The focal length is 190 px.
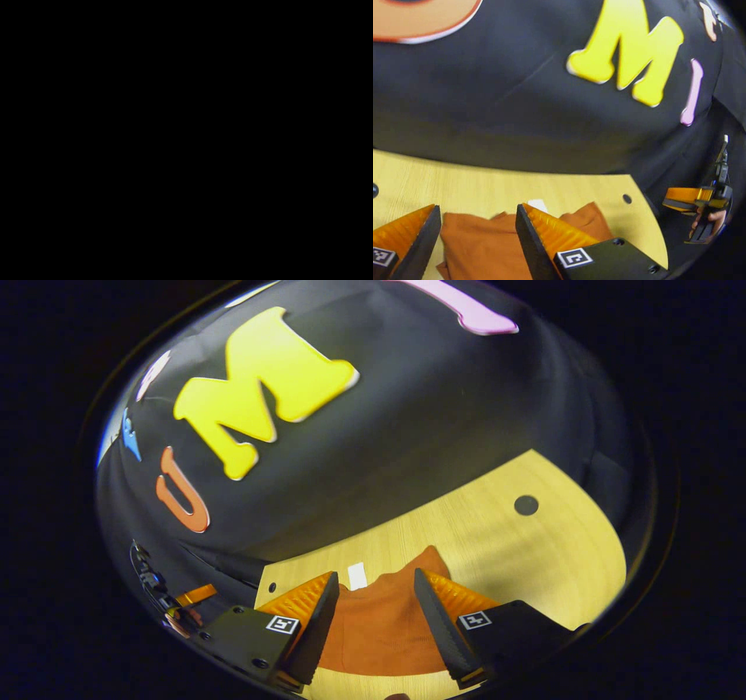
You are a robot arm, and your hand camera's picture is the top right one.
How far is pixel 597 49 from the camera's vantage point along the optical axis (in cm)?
31.9

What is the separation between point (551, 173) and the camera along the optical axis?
0.590m

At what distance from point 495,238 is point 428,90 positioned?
1.188 feet

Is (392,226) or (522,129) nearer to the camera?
(392,226)

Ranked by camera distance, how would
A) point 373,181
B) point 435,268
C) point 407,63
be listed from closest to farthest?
point 407,63, point 435,268, point 373,181

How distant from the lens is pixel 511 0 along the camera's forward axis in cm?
20.3

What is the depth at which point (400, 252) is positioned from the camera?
2.03 inches

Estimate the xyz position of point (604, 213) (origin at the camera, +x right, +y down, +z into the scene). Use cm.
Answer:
(17.2, 27.0, 58.6)

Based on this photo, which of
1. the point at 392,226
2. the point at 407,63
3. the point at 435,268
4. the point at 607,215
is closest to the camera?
the point at 392,226

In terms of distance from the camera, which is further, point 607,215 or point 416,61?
point 607,215

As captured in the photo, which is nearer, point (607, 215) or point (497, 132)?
point (497, 132)

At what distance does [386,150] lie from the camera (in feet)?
0.972

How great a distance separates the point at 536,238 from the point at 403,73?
0.988 ft

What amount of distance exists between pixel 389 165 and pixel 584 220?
1.888 ft

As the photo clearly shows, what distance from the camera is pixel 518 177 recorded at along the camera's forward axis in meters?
0.527

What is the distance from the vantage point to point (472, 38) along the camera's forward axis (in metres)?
0.219

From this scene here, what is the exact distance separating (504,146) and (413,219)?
0.327 meters

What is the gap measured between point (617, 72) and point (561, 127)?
18.5 cm

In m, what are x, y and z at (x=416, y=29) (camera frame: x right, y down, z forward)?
(-0.179, -0.180, 0.166)

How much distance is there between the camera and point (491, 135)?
1.196 ft

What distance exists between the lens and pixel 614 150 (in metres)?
0.597

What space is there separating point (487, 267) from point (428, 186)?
0.262m

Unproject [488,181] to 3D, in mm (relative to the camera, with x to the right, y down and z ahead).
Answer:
(-180, 127, 466)
